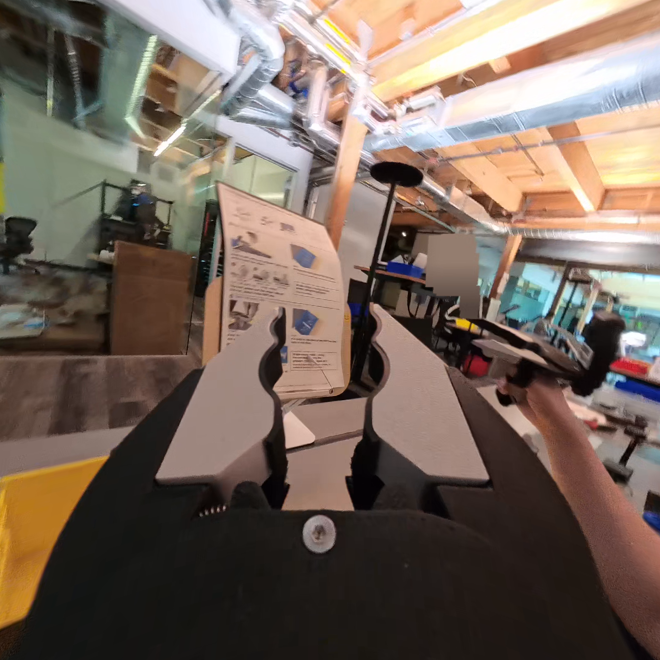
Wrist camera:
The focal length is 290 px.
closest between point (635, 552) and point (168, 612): point (168, 612)
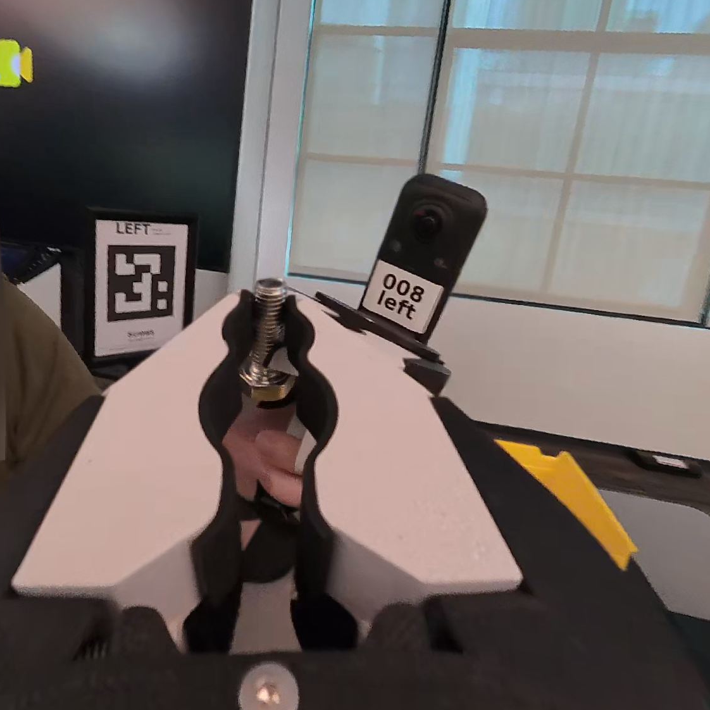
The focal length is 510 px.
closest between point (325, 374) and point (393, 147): point (325, 374)
